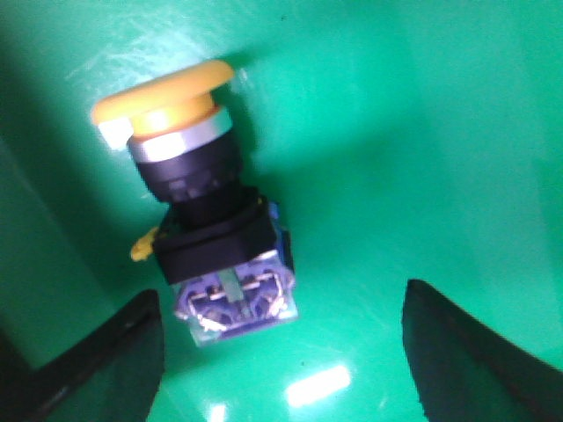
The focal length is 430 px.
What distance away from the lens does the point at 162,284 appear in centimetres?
15.6

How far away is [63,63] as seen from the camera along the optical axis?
0.428ft

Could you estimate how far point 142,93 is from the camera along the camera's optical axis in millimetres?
107

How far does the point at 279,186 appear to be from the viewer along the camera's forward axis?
14.7cm

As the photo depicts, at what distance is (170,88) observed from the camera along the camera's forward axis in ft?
0.349

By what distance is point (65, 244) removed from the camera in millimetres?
143

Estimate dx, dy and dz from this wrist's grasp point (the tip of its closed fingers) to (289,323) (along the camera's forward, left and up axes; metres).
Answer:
(0.048, -0.001, -0.015)

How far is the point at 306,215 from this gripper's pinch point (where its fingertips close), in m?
0.044

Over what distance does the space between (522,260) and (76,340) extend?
15.4 cm

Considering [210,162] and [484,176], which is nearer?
[210,162]

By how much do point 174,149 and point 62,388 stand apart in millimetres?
59

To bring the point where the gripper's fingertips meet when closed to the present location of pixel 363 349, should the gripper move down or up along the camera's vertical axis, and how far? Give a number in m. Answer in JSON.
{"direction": "down", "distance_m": 0.026}

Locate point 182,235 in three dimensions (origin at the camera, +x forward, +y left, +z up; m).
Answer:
(0.120, 0.027, -0.010)

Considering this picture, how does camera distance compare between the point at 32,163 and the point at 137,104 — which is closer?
the point at 137,104

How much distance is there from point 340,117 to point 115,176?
76 millimetres

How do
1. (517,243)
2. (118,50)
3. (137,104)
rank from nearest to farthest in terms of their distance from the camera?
(137,104) → (118,50) → (517,243)

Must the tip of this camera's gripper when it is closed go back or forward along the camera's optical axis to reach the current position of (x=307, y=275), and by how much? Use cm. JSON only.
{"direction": "forward", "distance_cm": 4.2}

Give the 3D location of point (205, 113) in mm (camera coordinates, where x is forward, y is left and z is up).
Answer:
(114, 19, 23)

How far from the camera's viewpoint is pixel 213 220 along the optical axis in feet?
0.397

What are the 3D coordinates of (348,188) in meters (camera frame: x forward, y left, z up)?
(0.148, -0.024, 0.004)

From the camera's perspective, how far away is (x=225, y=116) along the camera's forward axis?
4.68 inches

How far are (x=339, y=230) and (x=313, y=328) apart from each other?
41 millimetres

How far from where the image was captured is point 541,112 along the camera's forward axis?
5.65 inches

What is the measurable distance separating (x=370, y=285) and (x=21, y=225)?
0.388 ft

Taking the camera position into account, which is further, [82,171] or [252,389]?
[252,389]

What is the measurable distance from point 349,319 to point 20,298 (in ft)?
0.358

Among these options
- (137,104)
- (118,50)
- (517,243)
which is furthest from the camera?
(517,243)
